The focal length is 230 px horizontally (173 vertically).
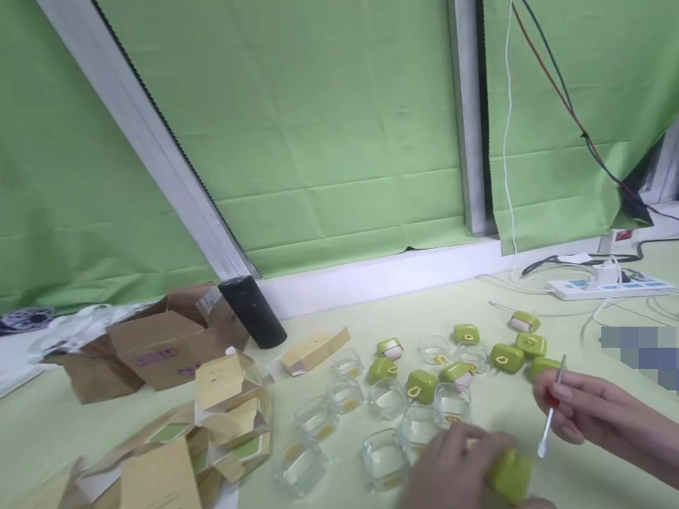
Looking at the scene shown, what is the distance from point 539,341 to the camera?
31.6cm

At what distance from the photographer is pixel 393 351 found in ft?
1.352

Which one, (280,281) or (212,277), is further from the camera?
(212,277)

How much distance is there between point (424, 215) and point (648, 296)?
56.2cm

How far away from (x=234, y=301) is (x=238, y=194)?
35.2 cm

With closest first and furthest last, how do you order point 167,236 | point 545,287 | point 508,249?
point 545,287, point 508,249, point 167,236

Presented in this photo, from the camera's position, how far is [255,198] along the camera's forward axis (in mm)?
640

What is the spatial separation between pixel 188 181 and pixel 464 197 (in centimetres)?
73.4

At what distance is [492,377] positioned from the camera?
321mm

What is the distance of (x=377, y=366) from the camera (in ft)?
1.226

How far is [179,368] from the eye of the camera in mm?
526

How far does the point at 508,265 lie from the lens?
62.1 cm

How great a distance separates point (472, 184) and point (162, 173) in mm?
785

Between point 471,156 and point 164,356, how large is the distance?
93.7 cm

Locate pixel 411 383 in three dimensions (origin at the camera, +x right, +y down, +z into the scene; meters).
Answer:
(0.110, 0.259, 0.329)

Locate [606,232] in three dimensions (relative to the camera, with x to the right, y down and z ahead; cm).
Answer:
(86.1, -9.6, 57.1)

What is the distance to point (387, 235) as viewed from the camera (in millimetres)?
689

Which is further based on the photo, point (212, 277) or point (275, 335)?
point (212, 277)

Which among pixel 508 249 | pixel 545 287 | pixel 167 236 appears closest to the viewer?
pixel 545 287

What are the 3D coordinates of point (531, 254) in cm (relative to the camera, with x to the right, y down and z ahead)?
(61.3, 0.2, 61.8)

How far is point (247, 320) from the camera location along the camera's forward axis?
547 millimetres

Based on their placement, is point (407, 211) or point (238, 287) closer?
point (238, 287)

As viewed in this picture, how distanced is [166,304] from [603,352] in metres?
0.917
